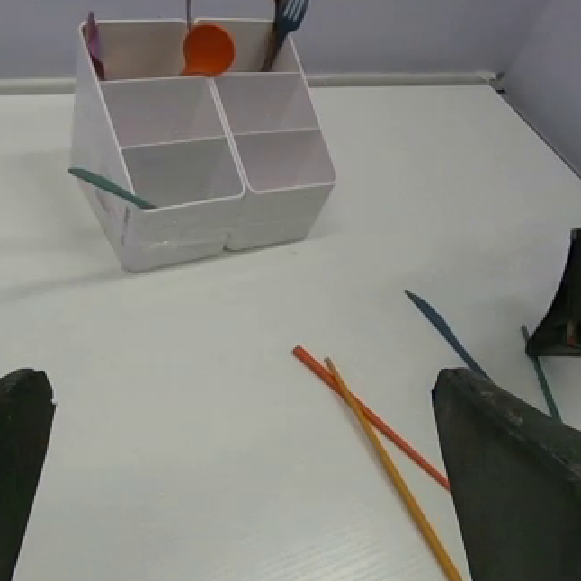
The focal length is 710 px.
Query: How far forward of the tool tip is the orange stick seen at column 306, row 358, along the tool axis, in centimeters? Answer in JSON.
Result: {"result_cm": 23.4}
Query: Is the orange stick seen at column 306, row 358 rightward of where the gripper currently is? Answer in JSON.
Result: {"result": true}
